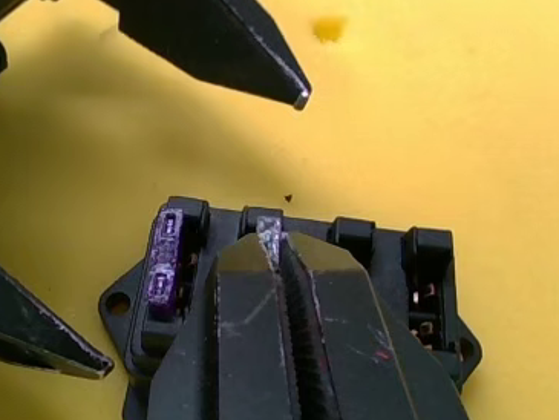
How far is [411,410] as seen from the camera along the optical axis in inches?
2.48

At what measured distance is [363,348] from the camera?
0.223 ft

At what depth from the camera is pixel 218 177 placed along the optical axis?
158 millimetres

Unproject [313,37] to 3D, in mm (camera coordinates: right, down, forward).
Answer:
(10, -54, 188)

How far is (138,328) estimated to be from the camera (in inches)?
4.58

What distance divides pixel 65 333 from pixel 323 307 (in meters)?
0.04

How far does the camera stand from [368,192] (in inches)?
6.42

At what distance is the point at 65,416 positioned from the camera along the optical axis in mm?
123

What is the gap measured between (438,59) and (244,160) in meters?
0.07

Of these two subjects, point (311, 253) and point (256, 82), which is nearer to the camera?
point (311, 253)

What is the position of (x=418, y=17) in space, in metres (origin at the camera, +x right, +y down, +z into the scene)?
(0.046, -0.063, 0.201)

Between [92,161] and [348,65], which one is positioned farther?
[348,65]

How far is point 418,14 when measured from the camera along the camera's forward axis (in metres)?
0.20

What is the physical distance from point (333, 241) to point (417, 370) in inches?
2.39

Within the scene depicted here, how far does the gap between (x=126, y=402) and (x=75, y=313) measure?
2.4 cm

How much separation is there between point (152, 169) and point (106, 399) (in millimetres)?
59

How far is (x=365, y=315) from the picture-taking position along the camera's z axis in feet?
0.24

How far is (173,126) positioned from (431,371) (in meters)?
0.11

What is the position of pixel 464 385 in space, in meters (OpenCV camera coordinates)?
(0.042, 0.040, 0.143)

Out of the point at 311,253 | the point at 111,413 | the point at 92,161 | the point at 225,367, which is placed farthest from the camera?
the point at 92,161

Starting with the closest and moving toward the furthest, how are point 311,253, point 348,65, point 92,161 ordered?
point 311,253, point 92,161, point 348,65

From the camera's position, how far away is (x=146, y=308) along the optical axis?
118 millimetres

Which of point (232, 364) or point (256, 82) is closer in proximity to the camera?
point (232, 364)
